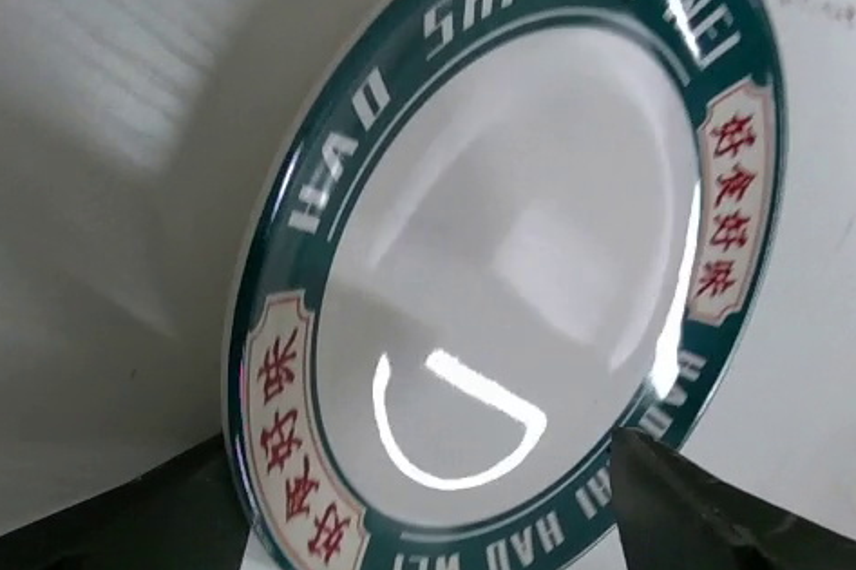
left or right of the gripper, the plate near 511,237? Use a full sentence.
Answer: The side of the gripper that the plate near 511,237 is on is the right.
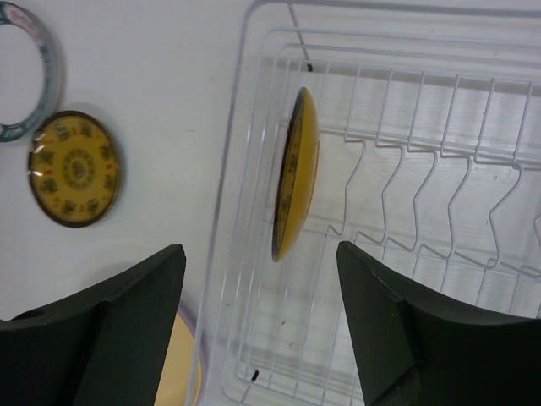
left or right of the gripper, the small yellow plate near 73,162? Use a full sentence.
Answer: The side of the gripper that the small yellow plate near 73,162 is on is the left.
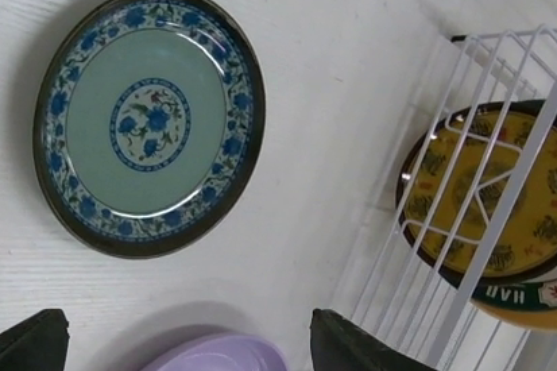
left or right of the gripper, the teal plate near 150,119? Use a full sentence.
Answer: The side of the gripper that the teal plate near 150,119 is on is the left.
